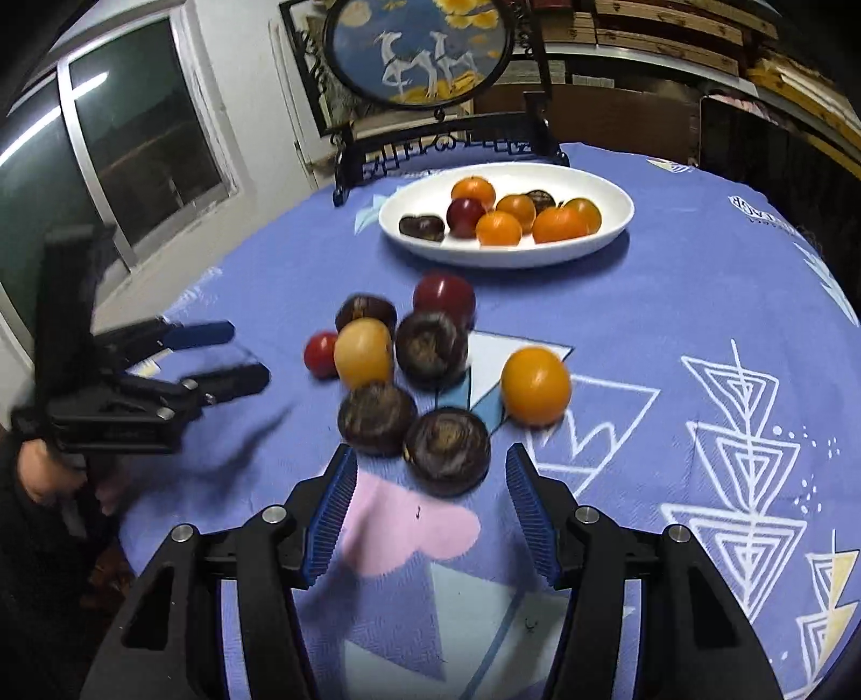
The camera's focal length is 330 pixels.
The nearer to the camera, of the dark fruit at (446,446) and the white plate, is the dark fruit.
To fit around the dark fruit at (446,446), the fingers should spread 3.8 centimetres.
